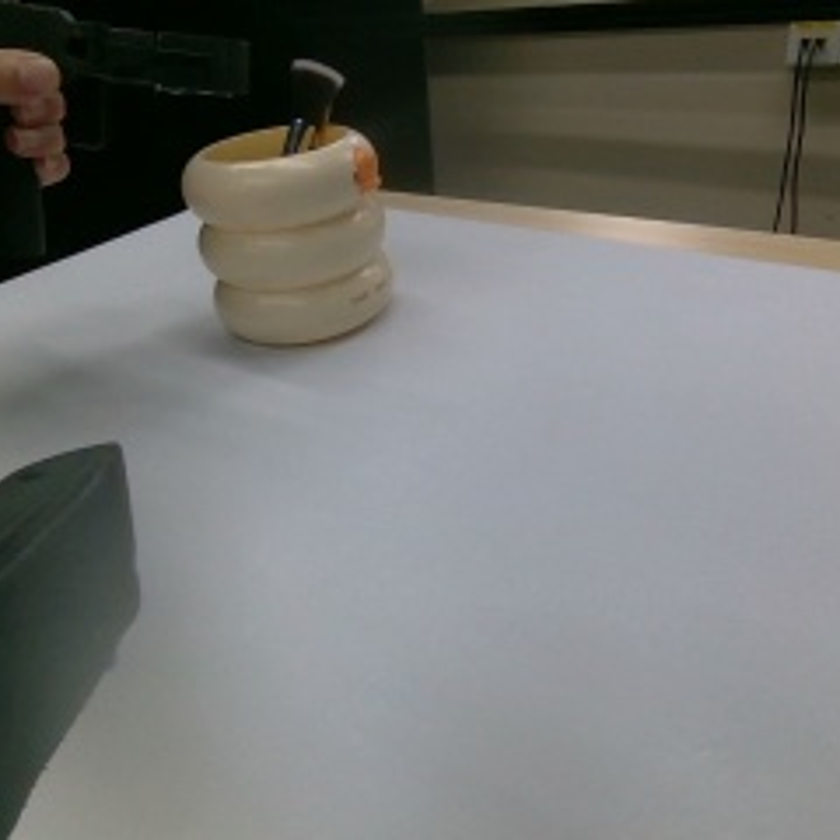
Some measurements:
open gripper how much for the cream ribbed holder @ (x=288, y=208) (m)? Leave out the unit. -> 0.095
